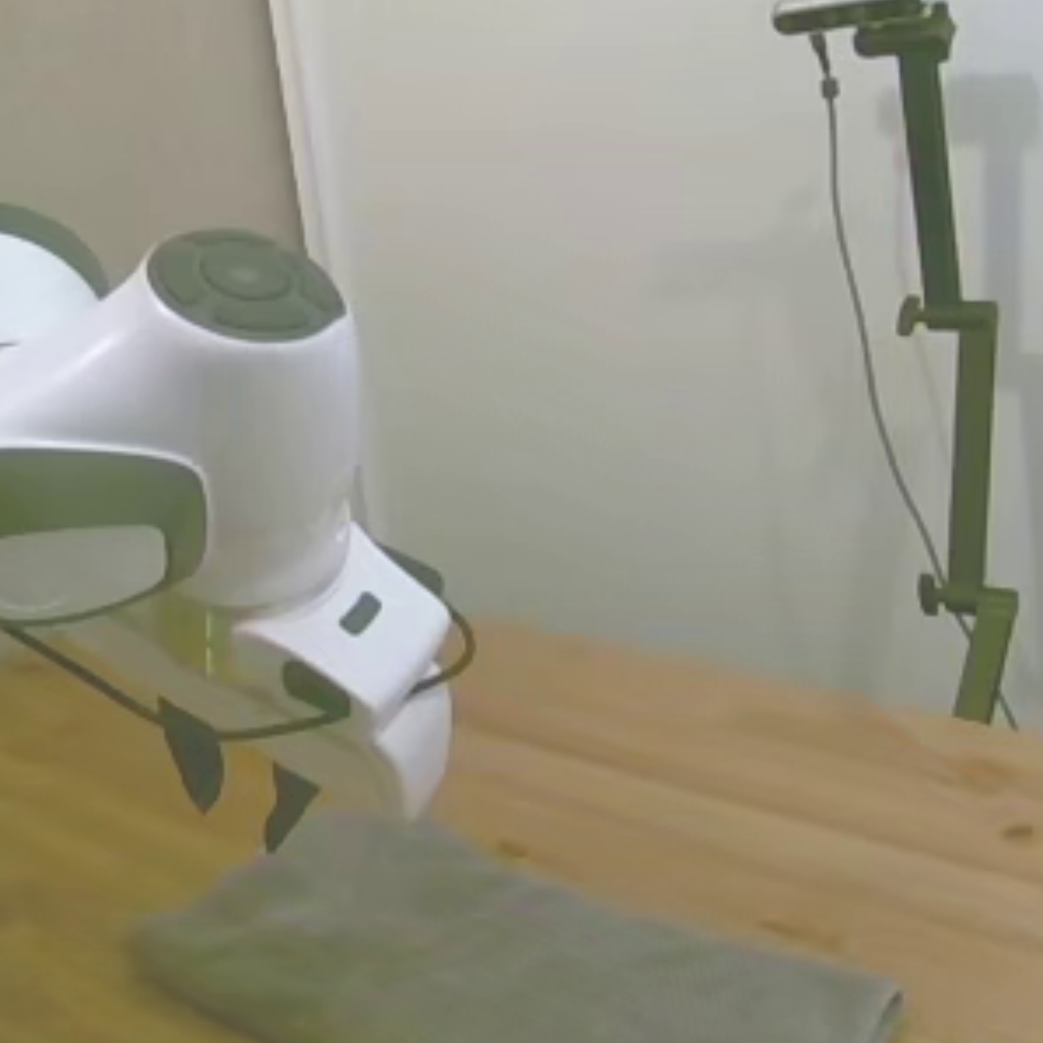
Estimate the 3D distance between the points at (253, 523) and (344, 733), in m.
0.134
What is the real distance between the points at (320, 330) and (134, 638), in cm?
22.6
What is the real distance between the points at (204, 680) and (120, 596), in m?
0.145
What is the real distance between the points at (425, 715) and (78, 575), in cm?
17.2
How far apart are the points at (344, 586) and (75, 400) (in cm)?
15.4
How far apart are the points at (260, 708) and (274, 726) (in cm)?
1.0
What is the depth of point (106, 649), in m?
0.650
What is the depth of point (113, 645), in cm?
64.5
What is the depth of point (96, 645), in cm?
65.3
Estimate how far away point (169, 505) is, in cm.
47.2
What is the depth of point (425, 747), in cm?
58.1
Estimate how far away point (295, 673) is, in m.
0.550
